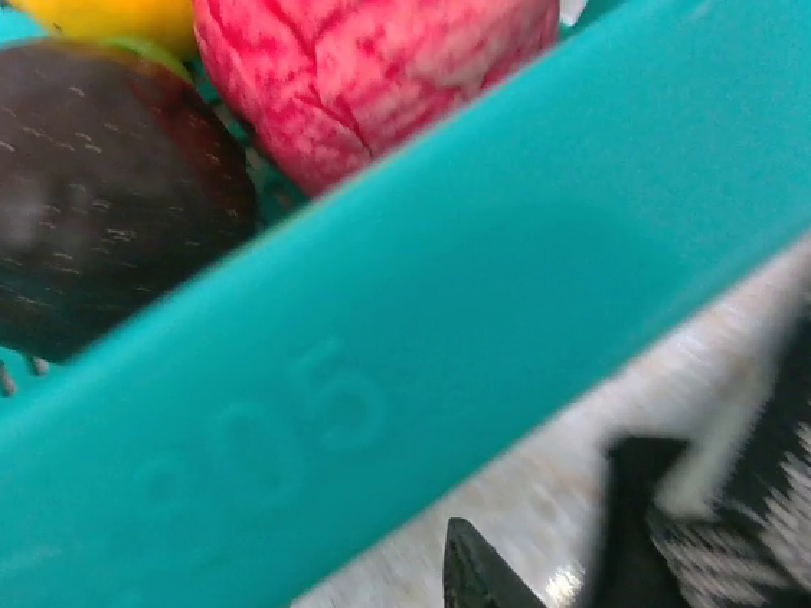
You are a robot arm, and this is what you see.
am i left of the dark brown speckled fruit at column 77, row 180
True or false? False.
